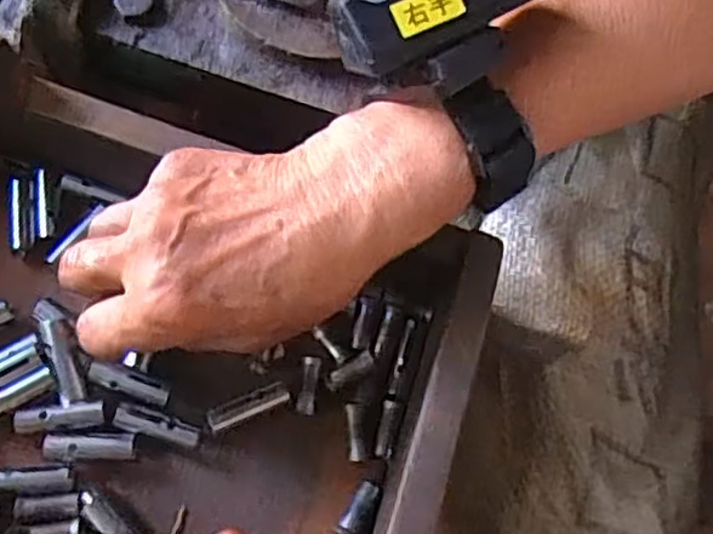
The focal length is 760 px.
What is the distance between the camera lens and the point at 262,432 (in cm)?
34.2

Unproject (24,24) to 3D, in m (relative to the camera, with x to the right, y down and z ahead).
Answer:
(-0.161, -0.118, 0.359)

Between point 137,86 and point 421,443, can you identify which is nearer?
point 421,443

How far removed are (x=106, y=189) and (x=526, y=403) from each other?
22.6cm

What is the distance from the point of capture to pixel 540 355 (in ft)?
1.22

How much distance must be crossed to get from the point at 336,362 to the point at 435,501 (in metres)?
0.09

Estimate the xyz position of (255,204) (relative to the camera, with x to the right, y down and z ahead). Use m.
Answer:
(-0.038, -0.023, 0.281)

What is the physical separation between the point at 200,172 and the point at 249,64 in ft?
0.34

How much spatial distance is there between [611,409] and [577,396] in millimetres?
20

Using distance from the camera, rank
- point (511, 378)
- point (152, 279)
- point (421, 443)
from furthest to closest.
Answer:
point (511, 378) → point (421, 443) → point (152, 279)

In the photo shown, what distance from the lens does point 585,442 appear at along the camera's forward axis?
0.36 meters

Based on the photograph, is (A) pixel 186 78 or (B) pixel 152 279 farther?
(A) pixel 186 78

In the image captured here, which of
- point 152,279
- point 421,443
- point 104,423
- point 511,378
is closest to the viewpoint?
point 152,279

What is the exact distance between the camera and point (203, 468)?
336mm

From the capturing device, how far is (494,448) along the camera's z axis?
1.176 feet

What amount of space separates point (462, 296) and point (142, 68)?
19.6cm

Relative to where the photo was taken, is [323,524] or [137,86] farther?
[137,86]

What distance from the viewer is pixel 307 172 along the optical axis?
0.29 metres

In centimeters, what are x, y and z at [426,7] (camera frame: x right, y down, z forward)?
(2.4, -8.8, 25.7)

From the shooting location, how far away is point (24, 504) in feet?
1.02

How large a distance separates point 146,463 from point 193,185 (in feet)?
0.42

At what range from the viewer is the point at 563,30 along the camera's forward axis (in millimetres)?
283

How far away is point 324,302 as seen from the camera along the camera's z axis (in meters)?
0.28
